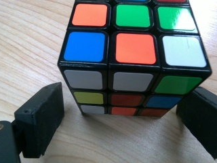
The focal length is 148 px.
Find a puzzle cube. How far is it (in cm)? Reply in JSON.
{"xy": [132, 58], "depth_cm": 4.9}
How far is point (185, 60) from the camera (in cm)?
4.9
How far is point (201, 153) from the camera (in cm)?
9.0
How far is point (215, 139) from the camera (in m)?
0.06
